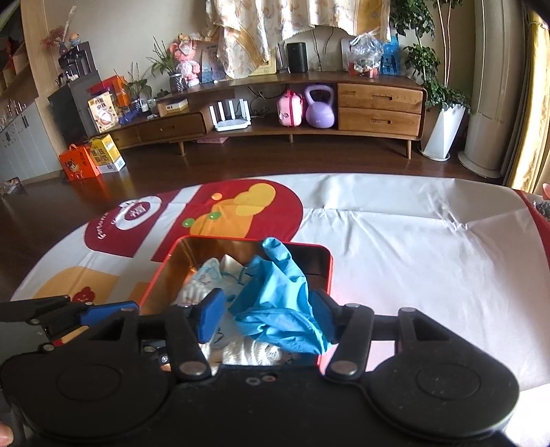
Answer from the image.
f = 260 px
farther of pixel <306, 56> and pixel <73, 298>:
pixel <306, 56>
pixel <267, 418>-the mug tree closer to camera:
mug tree not found
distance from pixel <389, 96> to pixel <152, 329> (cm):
152.7
